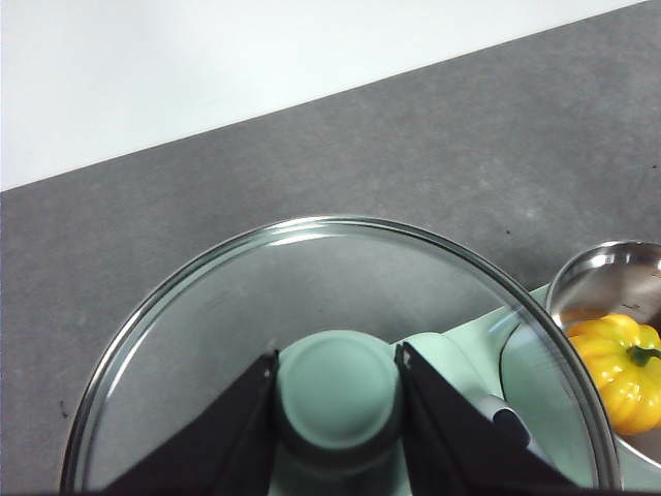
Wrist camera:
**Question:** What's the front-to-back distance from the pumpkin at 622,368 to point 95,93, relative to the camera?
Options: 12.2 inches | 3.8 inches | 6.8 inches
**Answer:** 6.8 inches

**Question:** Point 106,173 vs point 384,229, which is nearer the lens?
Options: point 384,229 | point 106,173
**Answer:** point 384,229

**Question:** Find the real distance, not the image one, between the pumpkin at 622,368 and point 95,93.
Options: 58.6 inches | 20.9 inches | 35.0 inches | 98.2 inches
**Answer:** 20.9 inches

